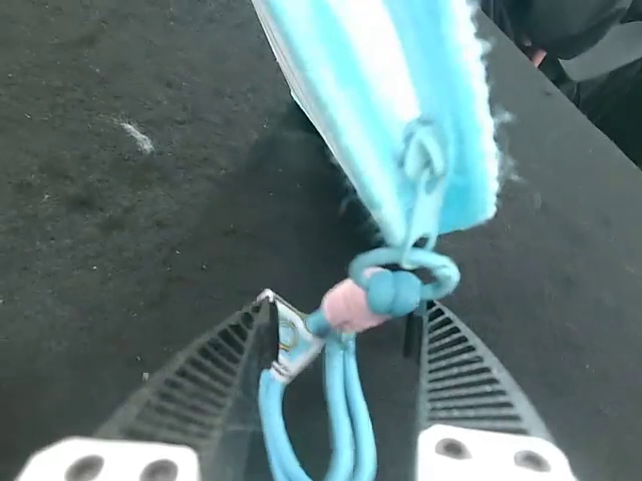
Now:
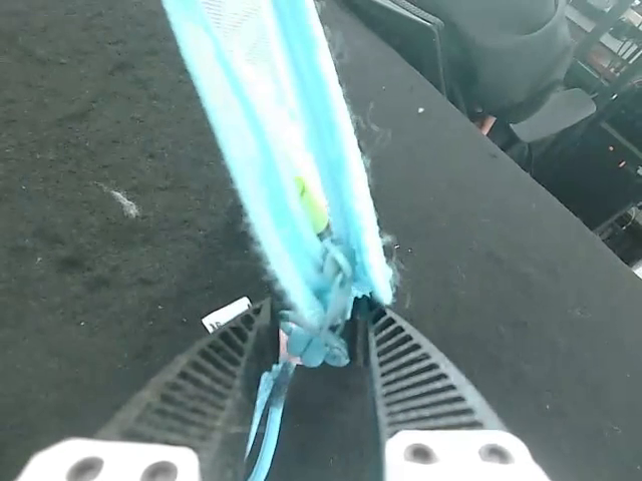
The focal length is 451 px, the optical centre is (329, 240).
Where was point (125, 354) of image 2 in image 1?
[141, 302]
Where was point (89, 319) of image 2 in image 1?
[102, 263]
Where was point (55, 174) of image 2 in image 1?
[62, 103]
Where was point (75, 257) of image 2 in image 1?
[86, 195]
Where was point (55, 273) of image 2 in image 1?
[65, 212]
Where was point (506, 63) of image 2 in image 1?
out of view
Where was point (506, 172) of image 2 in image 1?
[560, 113]
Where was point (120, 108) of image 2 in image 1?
[133, 30]
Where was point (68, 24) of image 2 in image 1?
out of view
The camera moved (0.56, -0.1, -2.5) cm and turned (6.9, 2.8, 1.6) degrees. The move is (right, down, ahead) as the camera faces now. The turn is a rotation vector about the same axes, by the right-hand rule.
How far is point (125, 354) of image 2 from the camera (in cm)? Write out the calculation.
Same point in image 1: (141, 302)
Lens distortion: small
Without the rotation = (141, 302) rotated by (-6.9, -2.8, -1.6) degrees = (112, 366)
Shift in x = 112 - 125 = -13 px
Pixels from centre = 112 - 329 = -217 px
Depth = (focal length * move right - pixels from centre * move ahead) / shift = (451 * 0.56 - (-217) * (-2.5)) / (-13) = (252.56 - 542.5) / (-13) = -289.94 / (-13) = 22.3 cm
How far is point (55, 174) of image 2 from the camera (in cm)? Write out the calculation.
Same point in image 1: (62, 103)
Lens distortion: small
Without the rotation = (62, 103) rotated by (-6.9, -2.8, -1.6) degrees = (36, 165)
Shift in x = 36 - 55 = -19 px
Pixels from centre = 36 - 329 = -293 px
Depth = (focal length * move right - pixels from centre * move ahead) / shift = (451 * 0.56 - (-293) * (-2.5)) / (-19) = (252.56 - 732.5) / (-19) = -479.94 / (-19) = 25.3 cm
